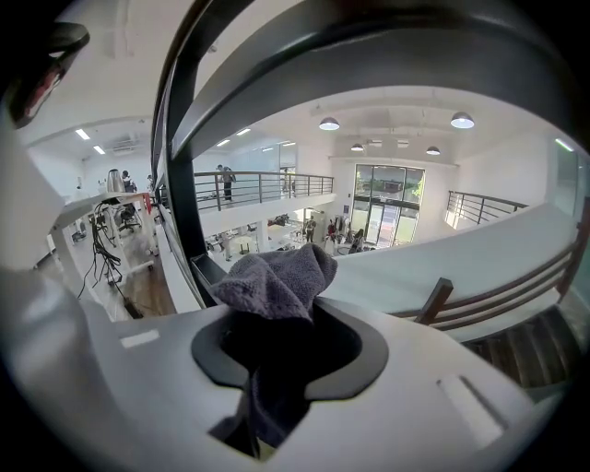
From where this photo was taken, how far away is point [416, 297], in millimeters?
1170 mm.
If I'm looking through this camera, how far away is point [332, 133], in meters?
5.665 m.
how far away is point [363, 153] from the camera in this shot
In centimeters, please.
558.4 cm.
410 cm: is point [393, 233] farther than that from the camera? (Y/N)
Y.
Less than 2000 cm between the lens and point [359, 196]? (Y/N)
Y.
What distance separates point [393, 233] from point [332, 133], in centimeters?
580.7 cm.
